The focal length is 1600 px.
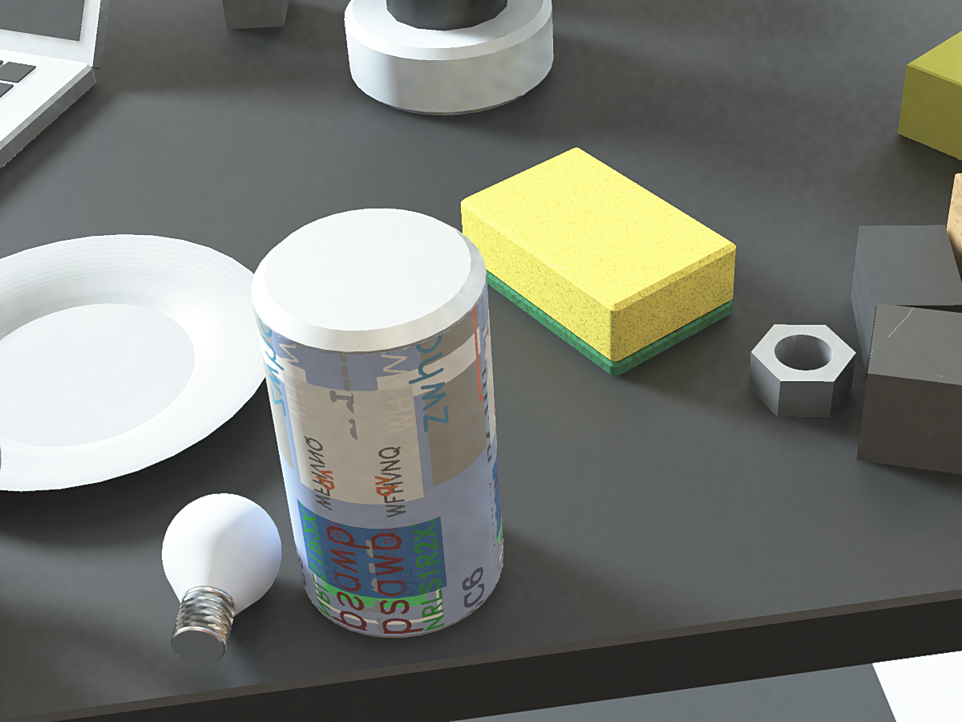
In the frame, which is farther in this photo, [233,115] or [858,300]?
[233,115]

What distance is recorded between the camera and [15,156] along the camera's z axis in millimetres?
739

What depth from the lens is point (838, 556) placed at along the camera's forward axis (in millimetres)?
518

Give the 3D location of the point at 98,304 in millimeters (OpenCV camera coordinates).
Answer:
(-153, -23, 639)

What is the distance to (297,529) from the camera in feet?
1.607

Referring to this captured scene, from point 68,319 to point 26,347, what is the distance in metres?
0.021

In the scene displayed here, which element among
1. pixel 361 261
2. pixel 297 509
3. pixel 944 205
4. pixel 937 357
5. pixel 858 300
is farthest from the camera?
pixel 944 205

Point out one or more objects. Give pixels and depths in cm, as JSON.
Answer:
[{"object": "sponge", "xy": [600, 259], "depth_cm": 59.5}, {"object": "bulb", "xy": [217, 569], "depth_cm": 48.7}]

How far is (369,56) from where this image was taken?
741 millimetres

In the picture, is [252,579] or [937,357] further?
[937,357]

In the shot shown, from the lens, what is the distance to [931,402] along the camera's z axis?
529 mm

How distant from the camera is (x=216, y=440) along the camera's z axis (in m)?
0.578

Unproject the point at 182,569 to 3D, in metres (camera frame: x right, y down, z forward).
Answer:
(-0.092, 0.064, 0.490)

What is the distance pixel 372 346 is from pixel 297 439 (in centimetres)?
4.8

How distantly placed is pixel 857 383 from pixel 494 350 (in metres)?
0.135

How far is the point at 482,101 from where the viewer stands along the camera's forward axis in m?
0.741

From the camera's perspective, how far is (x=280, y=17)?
2.696 feet

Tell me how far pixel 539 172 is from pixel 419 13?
134 mm
